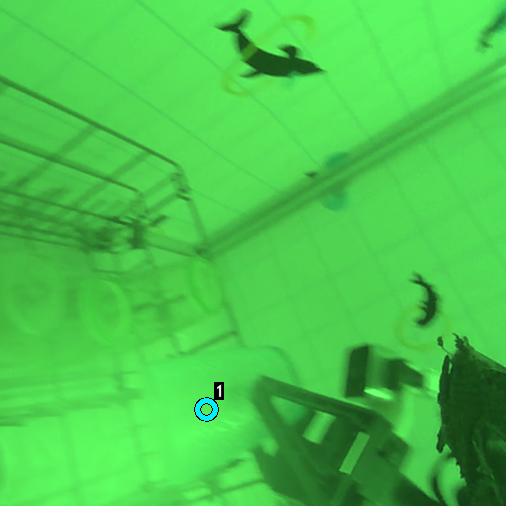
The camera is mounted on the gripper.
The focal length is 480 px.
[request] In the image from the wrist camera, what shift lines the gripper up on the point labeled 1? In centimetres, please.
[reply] 0.1 cm to the left / 17.9 cm down
